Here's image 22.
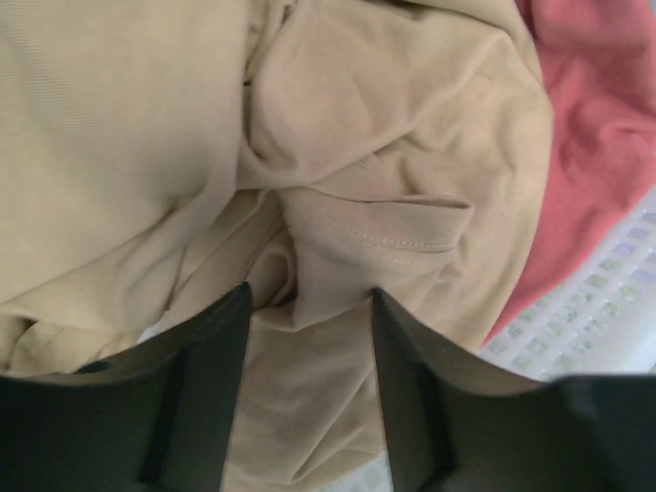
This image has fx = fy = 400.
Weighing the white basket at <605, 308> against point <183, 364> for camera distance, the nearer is point <183, 364>.
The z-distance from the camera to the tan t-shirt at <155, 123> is 118 mm.
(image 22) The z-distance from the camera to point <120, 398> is 56 mm.
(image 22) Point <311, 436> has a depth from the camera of 161 mm.
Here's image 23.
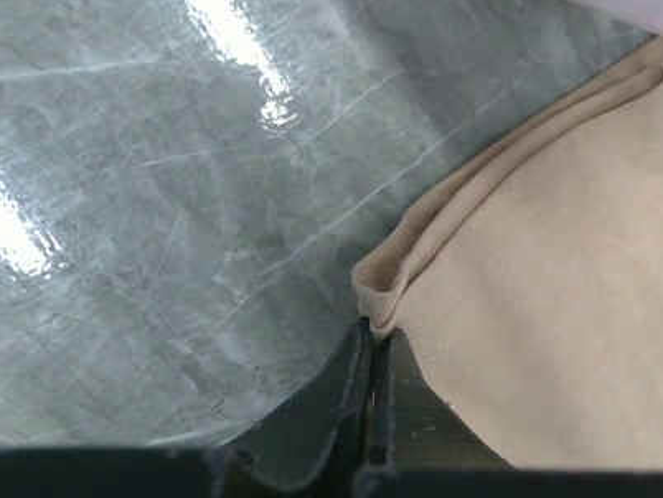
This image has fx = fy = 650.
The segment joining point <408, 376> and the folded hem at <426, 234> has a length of 73 mm.
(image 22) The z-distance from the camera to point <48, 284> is 146 mm.
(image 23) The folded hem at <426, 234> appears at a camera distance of 176 mm.
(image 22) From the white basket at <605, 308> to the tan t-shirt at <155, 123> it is 190 mm.
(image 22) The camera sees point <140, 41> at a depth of 113 mm.
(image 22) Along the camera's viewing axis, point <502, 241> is 185 mm out.
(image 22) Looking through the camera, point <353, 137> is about 150 mm away.
